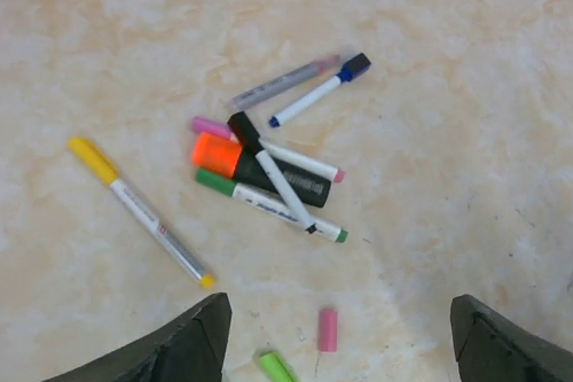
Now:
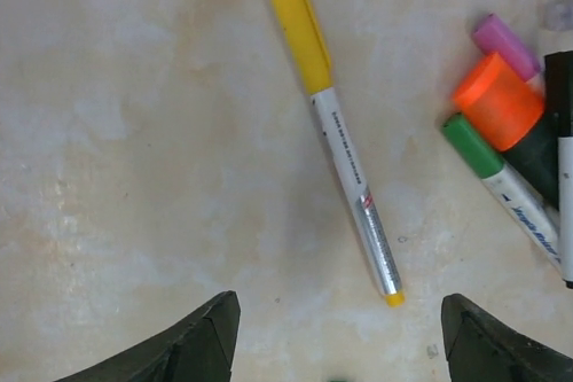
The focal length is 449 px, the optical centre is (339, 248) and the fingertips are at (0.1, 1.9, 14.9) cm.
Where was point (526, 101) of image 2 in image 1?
[230, 147]
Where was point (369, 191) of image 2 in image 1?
[163, 224]
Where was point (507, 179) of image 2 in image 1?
[242, 189]
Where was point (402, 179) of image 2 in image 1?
[186, 215]
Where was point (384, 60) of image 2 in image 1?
[148, 158]
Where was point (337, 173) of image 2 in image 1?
[140, 221]
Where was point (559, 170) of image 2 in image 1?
[265, 172]
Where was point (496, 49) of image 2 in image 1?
[202, 130]
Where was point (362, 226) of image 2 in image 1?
[166, 245]
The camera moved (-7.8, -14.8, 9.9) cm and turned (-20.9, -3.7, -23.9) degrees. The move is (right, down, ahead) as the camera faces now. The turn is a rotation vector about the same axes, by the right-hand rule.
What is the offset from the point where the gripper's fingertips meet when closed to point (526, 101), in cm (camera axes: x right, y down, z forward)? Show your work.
Same point in image 1: (230, 147)
Lens distortion: small
Without the rotation = (230, 147) rotated by (20.9, 3.7, 23.9) degrees = (339, -81)
Disparity in x = 339 - 526 = -187 px
Pixels from centre = 339 - 339 = 0 px
Depth = (focal length * move right - pixels from centre * move ahead) / disparity = (449 * (-7.8) - 0 * 9.9) / (-187) = (-3502.2 - 0) / (-187) = -3502.2 / (-187) = 18.7 cm
Right of the camera = (x - centre x) * depth / focal length = (526 - 339) * 18.7 / 449 = 7.8 cm
Down from the camera = (y - centre y) * depth / focal length = (101 - 248) * 18.7 / 449 = -6.1 cm
Offset = (right, down, depth) - fingertips = (7.8, -6.1, 18.7) - (0.1, 1.9, 14.9) = (7.7, -8.0, 3.8) cm
Would closing now pinch that exact spot? no
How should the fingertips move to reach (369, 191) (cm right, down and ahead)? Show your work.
Same point in image 1: (163, 224)
Lens distortion: small
Without the rotation = (163, 224) rotated by (20.9, 3.7, 23.9) degrees = (239, -18)
Disparity in y = -18 - 191 = -209 px
Pixels from centre = -18 - 248 = -266 px
Depth = (focal length * move down - pixels from centre * move ahead) / disparity = (449 * (-14.8) - (-266) * 9.9) / (-209) = (-6645.2 - (-2633.4)) / (-209) = -4011.8 / (-209) = 19.2 cm
Right of the camera = (x - centre x) * depth / focal length = (369 - 339) * 19.2 / 449 = 1.3 cm
Down from the camera = (y - centre y) * depth / focal length = (191 - 248) * 19.2 / 449 = -2.4 cm
Offset = (right, down, depth) - fingertips = (1.3, -2.4, 19.2) - (0.1, 1.9, 14.9) = (1.2, -4.3, 4.3) cm
Would closing now pinch that exact spot? no
